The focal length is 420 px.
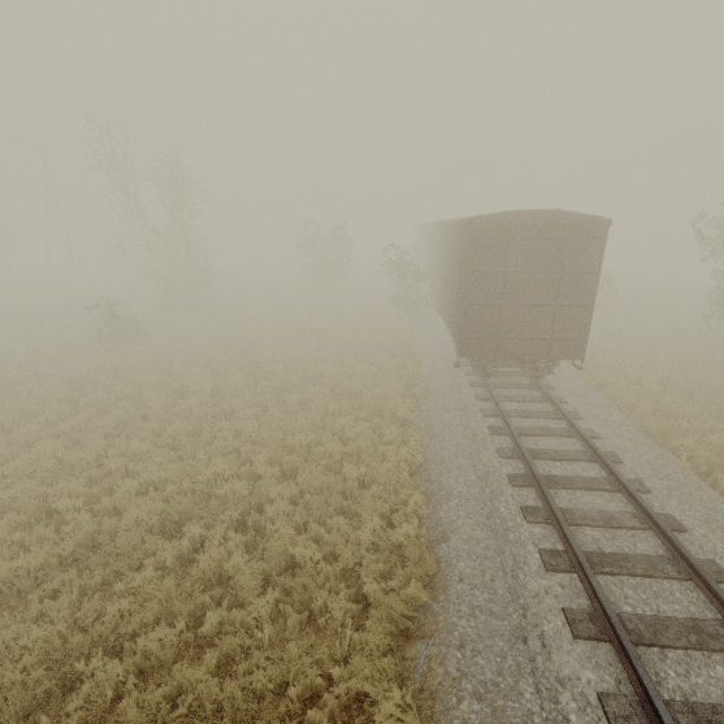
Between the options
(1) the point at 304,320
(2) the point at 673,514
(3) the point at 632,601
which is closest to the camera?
(3) the point at 632,601

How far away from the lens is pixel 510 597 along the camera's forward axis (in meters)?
5.60

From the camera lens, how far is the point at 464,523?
23.1 feet

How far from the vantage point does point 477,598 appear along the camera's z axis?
18.3 feet

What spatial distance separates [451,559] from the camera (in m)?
6.27

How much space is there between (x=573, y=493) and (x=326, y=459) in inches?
201

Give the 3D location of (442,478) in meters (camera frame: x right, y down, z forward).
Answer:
(1.64, 2.39, 8.36)

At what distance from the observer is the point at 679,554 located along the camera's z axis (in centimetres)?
599

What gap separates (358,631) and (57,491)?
6.50 m

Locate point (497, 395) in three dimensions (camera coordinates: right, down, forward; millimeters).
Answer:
(3752, 953, 11483)

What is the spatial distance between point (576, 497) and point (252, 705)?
608 cm

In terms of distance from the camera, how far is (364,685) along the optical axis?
460cm

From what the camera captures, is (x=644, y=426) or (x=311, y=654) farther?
(x=644, y=426)

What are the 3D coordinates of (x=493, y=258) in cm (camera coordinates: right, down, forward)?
(344, -270, 1098)

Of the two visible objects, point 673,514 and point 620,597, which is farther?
point 673,514

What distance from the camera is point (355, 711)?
4728 millimetres

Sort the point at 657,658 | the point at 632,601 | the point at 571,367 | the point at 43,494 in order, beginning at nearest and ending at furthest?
the point at 657,658 → the point at 632,601 → the point at 43,494 → the point at 571,367

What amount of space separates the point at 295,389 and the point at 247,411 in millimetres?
2506

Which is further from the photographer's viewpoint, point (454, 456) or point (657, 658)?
point (454, 456)

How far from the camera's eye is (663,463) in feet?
29.0

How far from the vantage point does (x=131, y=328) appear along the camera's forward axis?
1945 cm
